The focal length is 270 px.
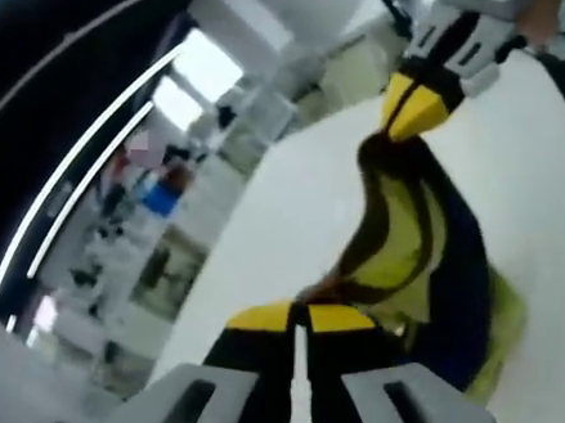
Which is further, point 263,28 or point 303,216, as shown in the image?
point 263,28

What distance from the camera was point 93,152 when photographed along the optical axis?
486.1 cm

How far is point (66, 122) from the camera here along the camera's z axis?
10.610ft

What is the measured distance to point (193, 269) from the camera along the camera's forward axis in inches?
120.47

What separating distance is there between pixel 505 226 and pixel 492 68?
0.31m

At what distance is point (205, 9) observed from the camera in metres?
3.43

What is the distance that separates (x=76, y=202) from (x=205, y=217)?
16.012 feet

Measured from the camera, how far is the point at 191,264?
306.1 cm

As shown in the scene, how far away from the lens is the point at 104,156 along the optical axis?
201.44 inches

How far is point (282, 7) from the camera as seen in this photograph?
3978mm

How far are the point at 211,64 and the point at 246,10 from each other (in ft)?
5.47

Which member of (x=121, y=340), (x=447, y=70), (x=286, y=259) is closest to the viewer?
(x=447, y=70)

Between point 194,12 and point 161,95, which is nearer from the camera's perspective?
point 194,12

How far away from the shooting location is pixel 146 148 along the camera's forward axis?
187.13 inches

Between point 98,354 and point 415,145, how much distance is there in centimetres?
248.2

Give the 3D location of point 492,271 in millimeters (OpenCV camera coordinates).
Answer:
(304, 97, 308)

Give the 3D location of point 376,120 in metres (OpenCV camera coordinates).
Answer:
(0.292, -0.281, 0.783)

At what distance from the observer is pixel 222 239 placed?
108.5 cm

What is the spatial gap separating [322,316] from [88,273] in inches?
248.57

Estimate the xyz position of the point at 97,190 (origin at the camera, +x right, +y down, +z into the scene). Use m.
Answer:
(-4.285, -0.368, 5.269)

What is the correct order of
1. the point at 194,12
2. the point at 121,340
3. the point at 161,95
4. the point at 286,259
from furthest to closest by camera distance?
the point at 161,95
the point at 194,12
the point at 121,340
the point at 286,259

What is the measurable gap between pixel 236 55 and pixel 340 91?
7.002 ft

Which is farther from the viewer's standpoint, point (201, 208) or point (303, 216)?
point (201, 208)
